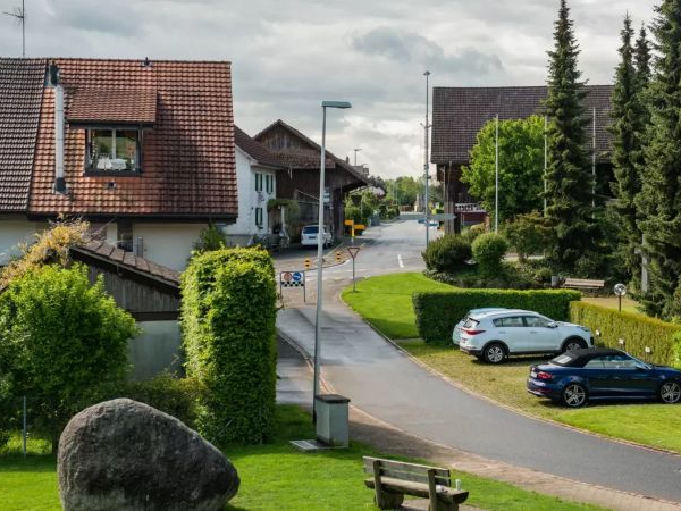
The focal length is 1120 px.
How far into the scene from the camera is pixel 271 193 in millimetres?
76859

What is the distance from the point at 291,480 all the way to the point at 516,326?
18.2 meters

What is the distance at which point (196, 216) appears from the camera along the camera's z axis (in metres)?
34.7

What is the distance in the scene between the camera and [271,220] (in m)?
75.8

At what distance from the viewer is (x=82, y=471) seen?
1527cm

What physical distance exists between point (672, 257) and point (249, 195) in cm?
3398

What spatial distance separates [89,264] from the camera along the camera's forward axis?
26.4 meters

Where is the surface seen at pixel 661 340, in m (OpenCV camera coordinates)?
(9.55, 2.52, 33.05)

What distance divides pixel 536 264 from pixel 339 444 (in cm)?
3519

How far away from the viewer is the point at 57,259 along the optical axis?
25.9 meters

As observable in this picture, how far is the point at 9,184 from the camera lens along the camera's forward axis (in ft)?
117

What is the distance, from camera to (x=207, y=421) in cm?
2260

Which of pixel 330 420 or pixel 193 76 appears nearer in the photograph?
pixel 330 420

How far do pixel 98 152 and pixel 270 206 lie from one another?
126 ft

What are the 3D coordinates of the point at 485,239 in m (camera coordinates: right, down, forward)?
(6.72, -0.76, 51.79)

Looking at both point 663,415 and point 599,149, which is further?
point 599,149

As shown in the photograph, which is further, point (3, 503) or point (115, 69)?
point (115, 69)

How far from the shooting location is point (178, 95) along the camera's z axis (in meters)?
38.6

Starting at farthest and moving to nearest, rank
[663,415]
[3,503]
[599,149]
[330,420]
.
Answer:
[599,149] > [663,415] > [330,420] > [3,503]

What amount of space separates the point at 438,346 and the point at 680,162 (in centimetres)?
1165

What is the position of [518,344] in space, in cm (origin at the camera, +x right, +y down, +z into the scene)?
(567, 284, 3554)

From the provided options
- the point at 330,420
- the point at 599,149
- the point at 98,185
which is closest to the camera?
the point at 330,420

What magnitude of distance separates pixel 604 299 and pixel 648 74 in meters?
11.9
